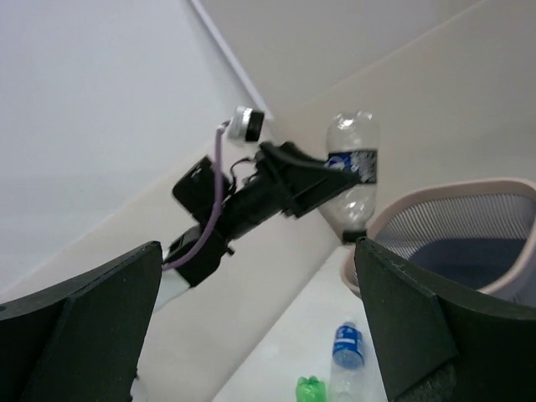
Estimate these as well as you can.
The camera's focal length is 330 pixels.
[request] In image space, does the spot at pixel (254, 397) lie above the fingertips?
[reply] No.
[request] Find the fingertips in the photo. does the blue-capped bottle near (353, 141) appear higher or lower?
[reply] Higher.
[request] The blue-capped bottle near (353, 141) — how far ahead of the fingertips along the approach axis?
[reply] Approx. 21.0 cm.
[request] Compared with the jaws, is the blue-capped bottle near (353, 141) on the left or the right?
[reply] Right!
